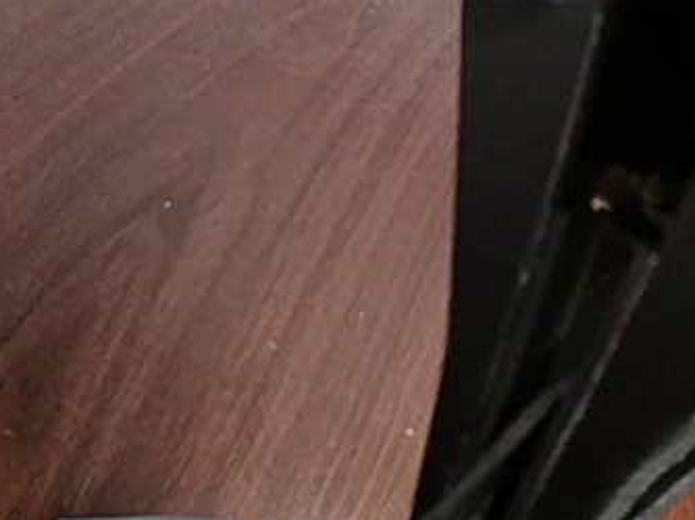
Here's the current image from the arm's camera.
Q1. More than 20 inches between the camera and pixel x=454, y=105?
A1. no

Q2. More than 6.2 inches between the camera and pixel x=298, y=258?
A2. yes

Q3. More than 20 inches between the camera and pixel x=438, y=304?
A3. no

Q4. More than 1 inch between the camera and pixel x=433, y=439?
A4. yes

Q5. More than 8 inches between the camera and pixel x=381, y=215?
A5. yes

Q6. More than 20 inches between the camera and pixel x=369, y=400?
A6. no

